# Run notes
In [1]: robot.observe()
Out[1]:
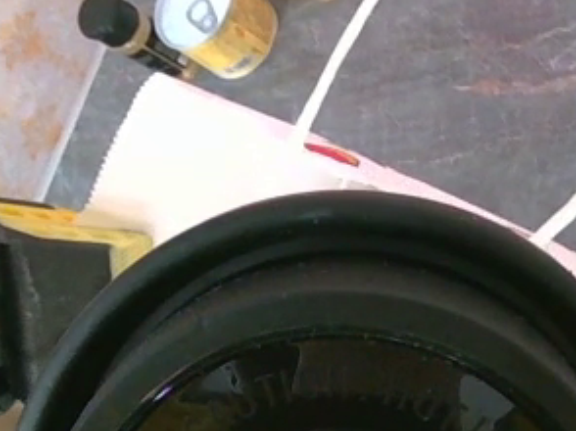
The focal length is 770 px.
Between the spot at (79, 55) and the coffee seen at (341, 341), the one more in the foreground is the coffee seen at (341, 341).
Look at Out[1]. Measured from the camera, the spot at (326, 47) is 59.7 centimeters away.
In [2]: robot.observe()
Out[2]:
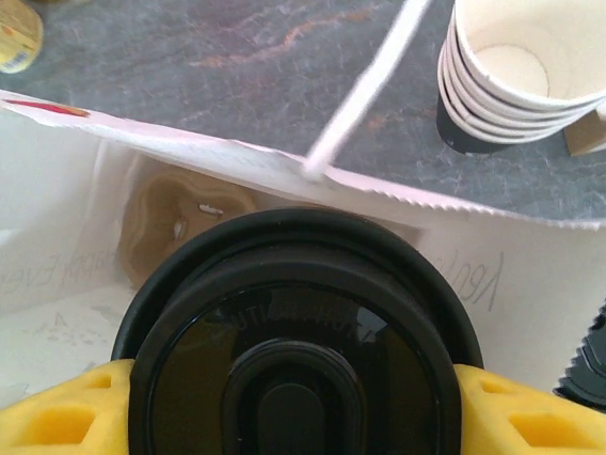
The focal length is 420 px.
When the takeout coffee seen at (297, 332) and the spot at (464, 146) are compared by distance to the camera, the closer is the takeout coffee seen at (297, 332).
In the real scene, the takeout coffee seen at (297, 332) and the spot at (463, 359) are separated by 4.2 centimeters, point to point.
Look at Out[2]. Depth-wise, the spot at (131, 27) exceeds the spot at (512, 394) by 33.7 centimeters.
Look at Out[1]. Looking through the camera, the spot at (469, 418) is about 8.1 centimeters away.
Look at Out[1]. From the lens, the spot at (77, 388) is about 10.3 centimeters away.
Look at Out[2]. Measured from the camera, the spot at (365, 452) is 8.3 centimeters away.
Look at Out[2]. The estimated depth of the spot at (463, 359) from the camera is 9.7 centimeters.
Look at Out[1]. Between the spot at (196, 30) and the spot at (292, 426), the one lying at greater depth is the spot at (196, 30).
